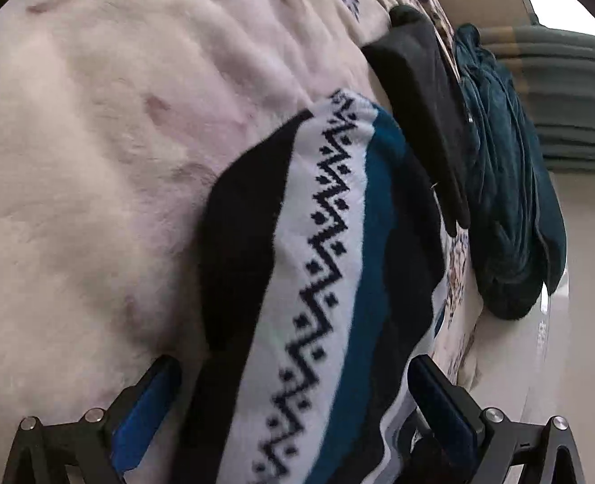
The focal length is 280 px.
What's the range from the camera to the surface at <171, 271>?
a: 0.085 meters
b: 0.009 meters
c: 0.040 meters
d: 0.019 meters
a: 0.085 meters
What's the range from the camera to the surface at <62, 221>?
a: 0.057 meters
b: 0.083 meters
a: 0.057 meters
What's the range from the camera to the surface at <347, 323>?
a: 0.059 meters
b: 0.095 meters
a: 0.059 meters
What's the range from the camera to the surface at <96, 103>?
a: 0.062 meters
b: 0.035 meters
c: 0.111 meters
a: 0.062 meters
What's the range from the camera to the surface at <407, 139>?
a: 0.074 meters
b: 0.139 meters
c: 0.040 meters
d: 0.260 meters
d: 0.260 meters
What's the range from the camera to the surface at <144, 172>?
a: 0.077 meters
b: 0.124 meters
a: 0.077 meters
